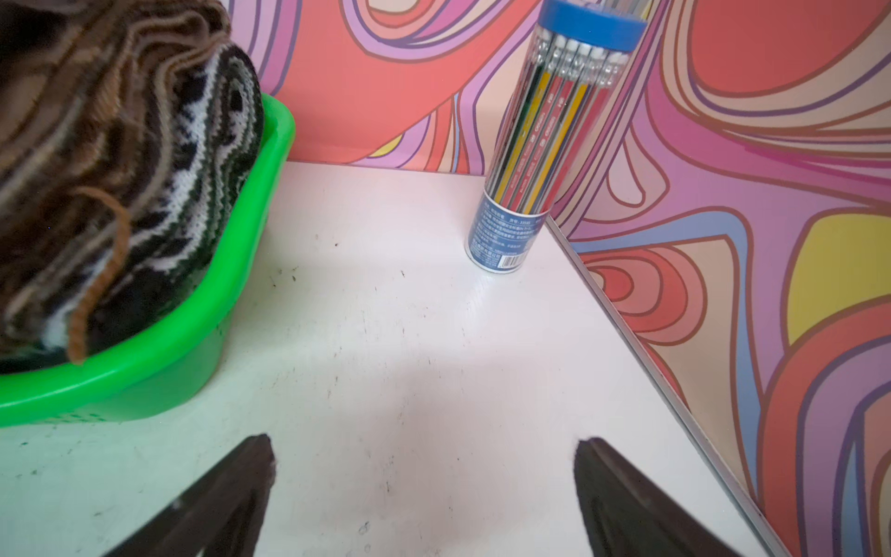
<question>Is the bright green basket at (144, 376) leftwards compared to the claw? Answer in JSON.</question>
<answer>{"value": true}</answer>
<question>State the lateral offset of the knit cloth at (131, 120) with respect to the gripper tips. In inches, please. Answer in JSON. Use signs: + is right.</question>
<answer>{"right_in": -5.3}</answer>
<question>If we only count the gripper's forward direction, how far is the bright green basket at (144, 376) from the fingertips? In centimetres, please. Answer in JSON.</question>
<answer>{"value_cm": 2.3}</answer>
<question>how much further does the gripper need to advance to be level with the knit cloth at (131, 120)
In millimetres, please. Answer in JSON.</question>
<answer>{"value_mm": 88}</answer>
